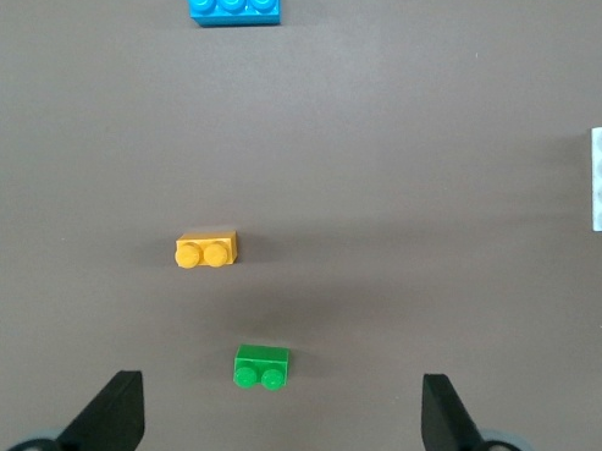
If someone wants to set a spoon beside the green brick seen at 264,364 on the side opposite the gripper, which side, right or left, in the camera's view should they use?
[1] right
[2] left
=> 2
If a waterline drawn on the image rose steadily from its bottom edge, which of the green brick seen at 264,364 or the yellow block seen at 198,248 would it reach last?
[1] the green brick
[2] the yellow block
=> 2
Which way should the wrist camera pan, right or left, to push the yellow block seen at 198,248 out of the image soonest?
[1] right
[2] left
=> 1
